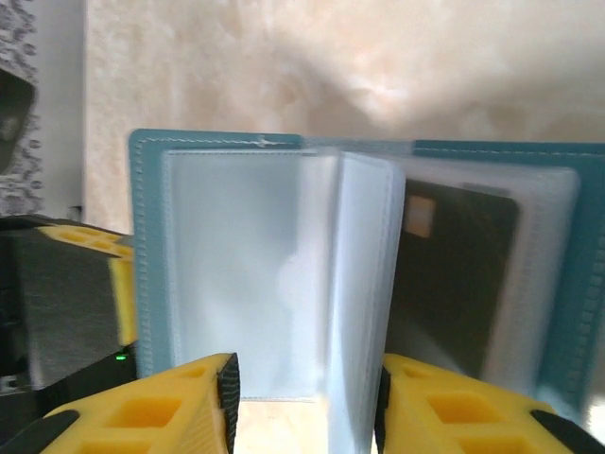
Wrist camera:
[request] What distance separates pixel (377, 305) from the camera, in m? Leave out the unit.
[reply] 0.081
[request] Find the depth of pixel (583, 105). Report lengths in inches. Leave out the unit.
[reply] 3.5
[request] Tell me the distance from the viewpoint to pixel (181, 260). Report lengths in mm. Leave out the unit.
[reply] 120
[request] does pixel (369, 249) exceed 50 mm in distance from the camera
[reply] yes
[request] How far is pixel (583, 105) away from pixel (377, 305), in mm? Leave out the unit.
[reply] 70
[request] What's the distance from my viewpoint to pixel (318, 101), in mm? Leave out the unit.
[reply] 154
